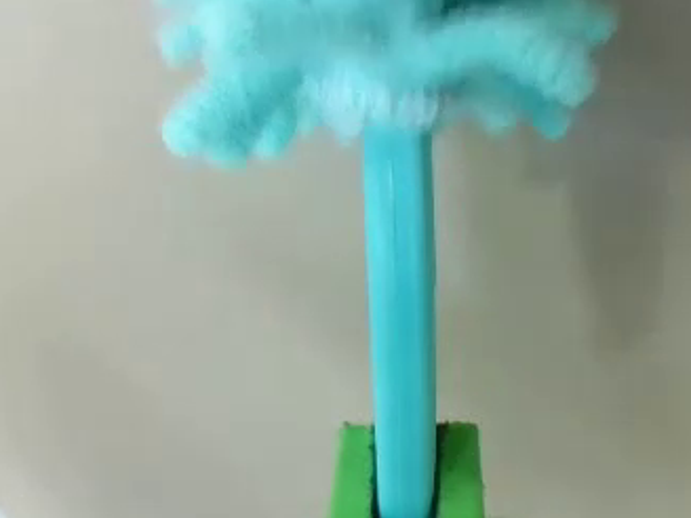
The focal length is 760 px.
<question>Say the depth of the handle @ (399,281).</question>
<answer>About 11.3 centimetres.</answer>
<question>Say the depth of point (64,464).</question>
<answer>About 29.6 centimetres.</answer>
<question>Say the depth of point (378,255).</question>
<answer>About 11.3 centimetres.</answer>
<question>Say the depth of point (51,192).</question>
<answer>About 25.0 centimetres.</answer>
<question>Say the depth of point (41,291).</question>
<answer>About 26.7 centimetres.</answer>
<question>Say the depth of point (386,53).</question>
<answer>About 10.0 centimetres.</answer>
